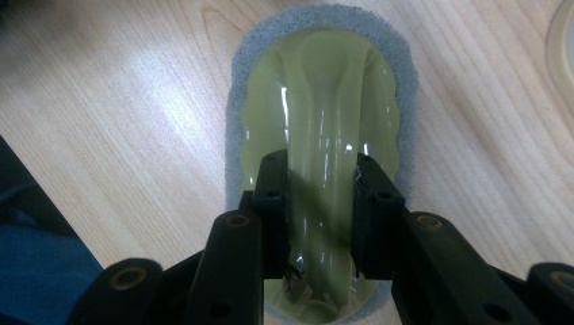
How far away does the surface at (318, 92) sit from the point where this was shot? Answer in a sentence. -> Measured from the camera, the surface at (318, 92) is 8.6 cm away.
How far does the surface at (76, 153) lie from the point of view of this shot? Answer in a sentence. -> The camera sees the surface at (76, 153) at a depth of 15.4 cm.
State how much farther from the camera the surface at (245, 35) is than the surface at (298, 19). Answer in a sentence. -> The difference in camera distance, the surface at (245, 35) minus the surface at (298, 19), is 2.8 cm.
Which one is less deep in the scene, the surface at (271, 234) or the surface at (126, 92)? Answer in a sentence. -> Depth-wise, of the surface at (271, 234) and the surface at (126, 92), the nearer is the surface at (271, 234).
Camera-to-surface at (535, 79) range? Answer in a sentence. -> The surface at (535, 79) appears at a camera distance of 14.3 cm.
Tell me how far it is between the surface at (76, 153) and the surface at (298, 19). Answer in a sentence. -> The surface at (76, 153) and the surface at (298, 19) sit about 13.3 cm from each other.
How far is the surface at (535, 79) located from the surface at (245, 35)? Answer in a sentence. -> Measured in 3D, the distance from the surface at (535, 79) to the surface at (245, 35) is 14.2 cm.
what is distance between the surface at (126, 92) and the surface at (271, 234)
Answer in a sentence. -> Measured point to point, the surface at (126, 92) and the surface at (271, 234) are 11.9 cm apart.
